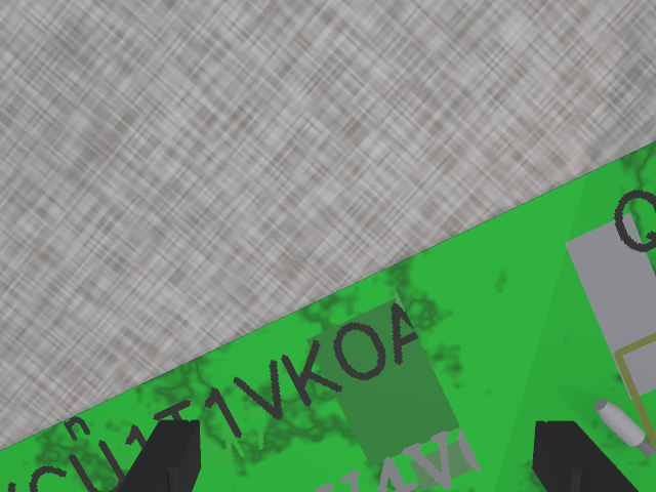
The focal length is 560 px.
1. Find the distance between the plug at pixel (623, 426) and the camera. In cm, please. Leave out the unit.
25.5
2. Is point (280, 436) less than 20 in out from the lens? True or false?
true
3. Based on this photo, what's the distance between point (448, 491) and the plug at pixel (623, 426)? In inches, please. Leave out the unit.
3.4
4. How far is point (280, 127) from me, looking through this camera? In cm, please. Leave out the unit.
24.4
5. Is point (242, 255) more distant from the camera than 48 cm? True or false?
false
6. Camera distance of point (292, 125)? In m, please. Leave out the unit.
0.244
